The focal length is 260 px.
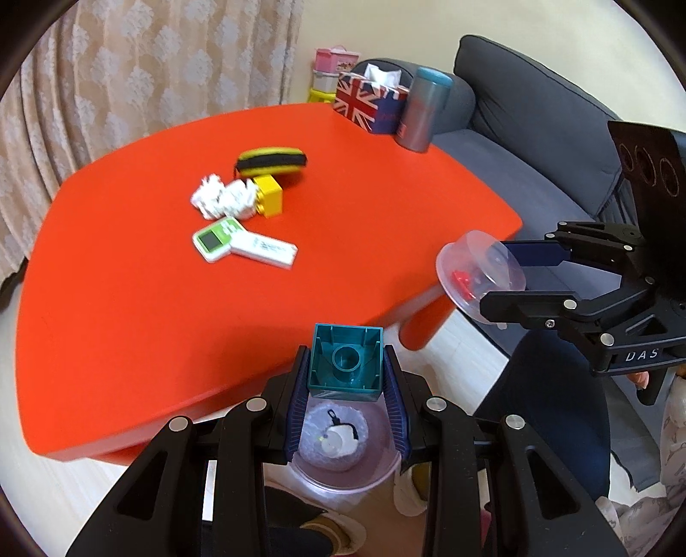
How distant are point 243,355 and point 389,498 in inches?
22.67

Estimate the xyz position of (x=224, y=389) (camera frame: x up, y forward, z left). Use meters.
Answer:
(-0.067, 0.156, 0.083)

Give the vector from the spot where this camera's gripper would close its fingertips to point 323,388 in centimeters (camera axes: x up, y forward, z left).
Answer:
(-0.6, -2.6, 0.9)

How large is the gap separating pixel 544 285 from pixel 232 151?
707 millimetres

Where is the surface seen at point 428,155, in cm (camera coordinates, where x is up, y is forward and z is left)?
(25.0, 42.6, -15.3)

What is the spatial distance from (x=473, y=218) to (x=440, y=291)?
13.9cm

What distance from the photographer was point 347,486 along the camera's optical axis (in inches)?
13.35

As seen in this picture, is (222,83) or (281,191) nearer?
(281,191)

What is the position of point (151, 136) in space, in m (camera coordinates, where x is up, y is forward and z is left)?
(0.308, 0.351, 0.388)

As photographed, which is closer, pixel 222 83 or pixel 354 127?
pixel 354 127

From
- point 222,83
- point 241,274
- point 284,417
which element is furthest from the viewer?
point 222,83

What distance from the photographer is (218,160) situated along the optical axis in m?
0.311

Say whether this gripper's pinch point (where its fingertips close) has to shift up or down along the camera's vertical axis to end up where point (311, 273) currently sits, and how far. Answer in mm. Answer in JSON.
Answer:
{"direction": "up", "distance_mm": 50}

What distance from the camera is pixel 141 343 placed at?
157mm

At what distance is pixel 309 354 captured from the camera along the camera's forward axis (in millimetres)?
113

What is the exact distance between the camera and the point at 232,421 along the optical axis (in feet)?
0.223

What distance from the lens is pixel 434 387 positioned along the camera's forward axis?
2.225ft

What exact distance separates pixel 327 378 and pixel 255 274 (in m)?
0.133

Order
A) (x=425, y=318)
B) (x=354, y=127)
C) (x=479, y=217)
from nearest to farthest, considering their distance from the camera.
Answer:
(x=479, y=217), (x=354, y=127), (x=425, y=318)

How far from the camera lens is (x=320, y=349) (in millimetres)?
116

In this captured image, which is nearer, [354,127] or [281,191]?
[281,191]

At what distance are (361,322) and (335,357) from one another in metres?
0.094

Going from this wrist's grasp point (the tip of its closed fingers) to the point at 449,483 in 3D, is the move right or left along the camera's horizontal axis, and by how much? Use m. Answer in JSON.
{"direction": "right", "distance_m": 0.025}

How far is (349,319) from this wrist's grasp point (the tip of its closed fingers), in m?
0.075

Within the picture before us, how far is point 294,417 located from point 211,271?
0.173 m

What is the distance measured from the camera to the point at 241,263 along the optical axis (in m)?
0.217

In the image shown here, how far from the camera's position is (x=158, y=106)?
68.9 centimetres
